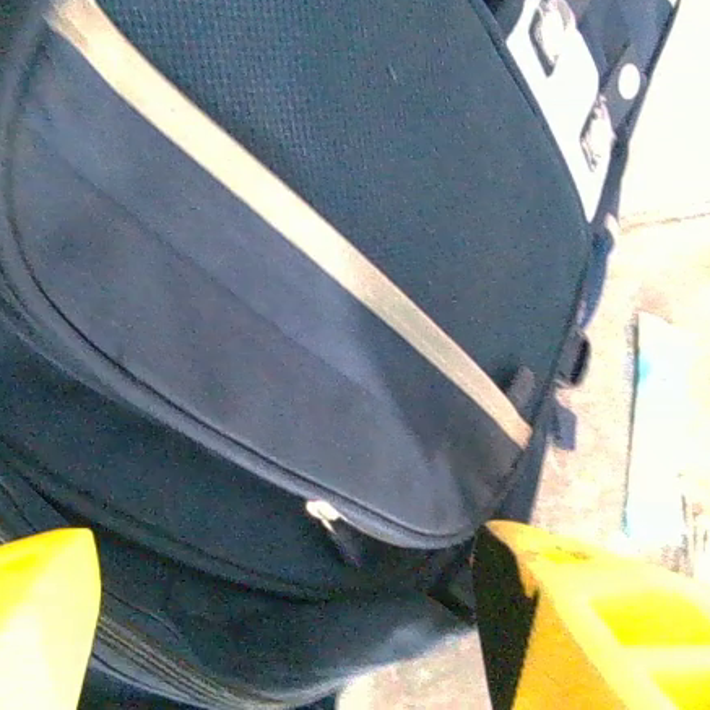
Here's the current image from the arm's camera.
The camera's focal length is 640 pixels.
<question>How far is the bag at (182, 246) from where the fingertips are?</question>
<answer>7.9 centimeters</answer>
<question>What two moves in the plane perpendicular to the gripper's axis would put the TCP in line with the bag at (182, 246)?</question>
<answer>2.4 centimeters left and 2.3 centimeters up</answer>
